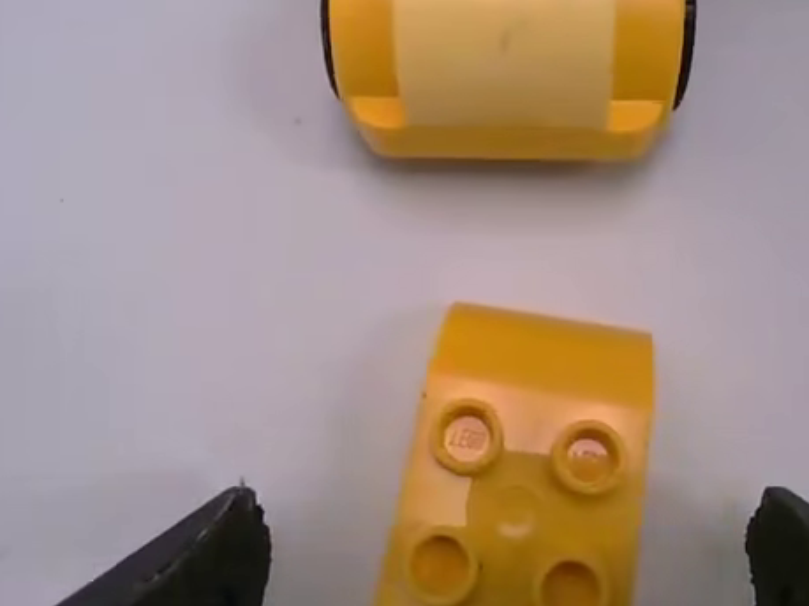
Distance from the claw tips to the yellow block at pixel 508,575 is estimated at 0.012 m.
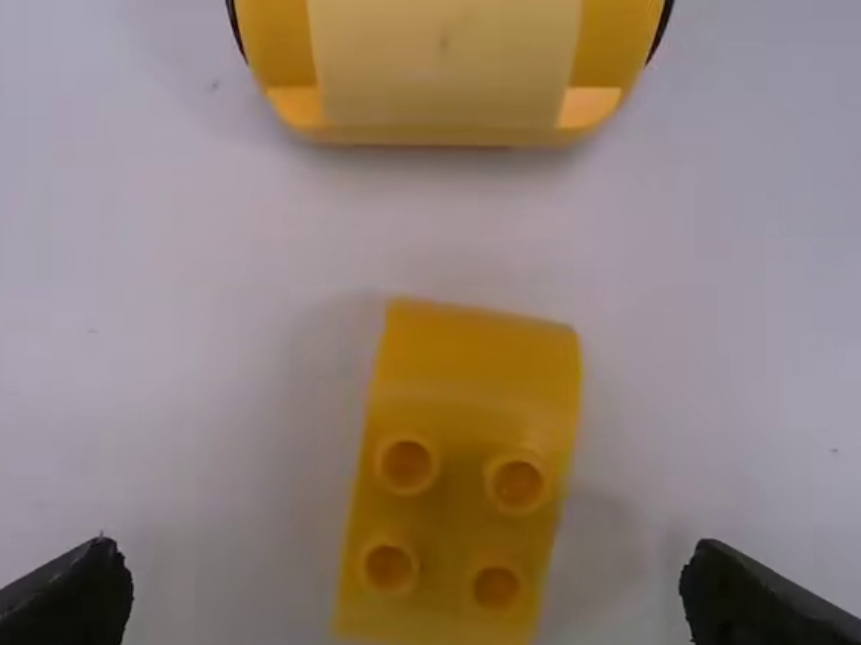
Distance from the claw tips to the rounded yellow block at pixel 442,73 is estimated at 0.074 m.
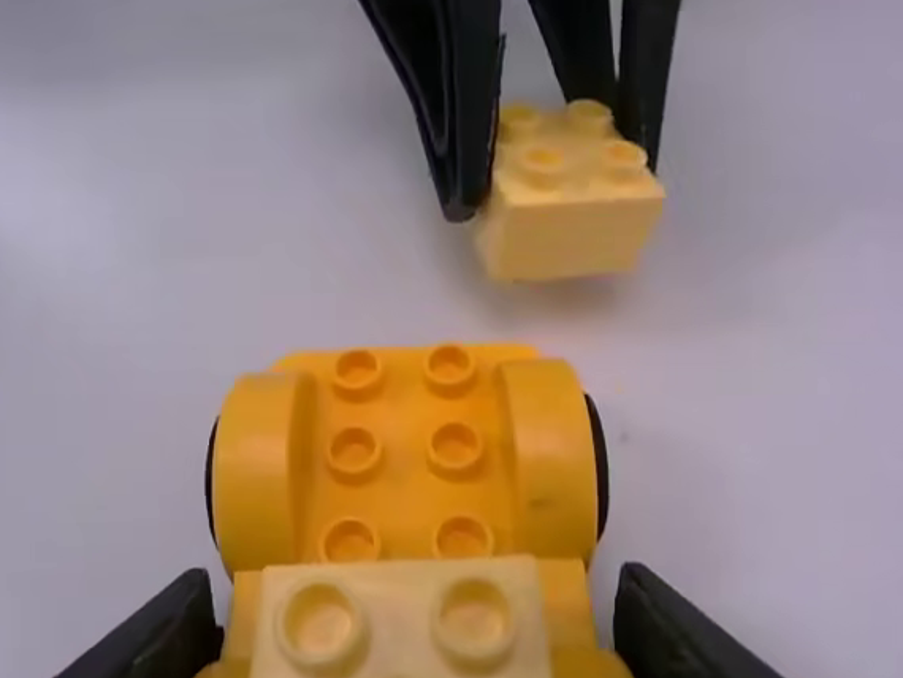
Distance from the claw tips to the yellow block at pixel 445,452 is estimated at 0.024 m.
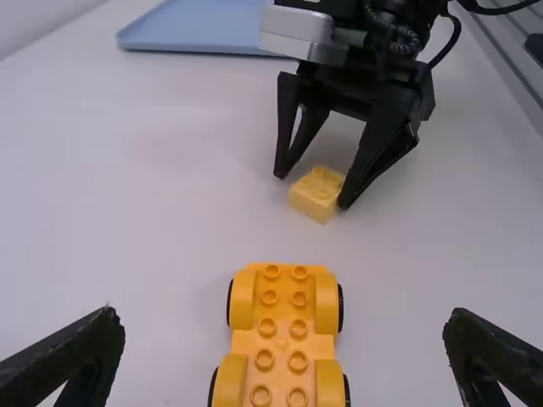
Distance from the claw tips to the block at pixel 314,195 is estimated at 0.155 m.
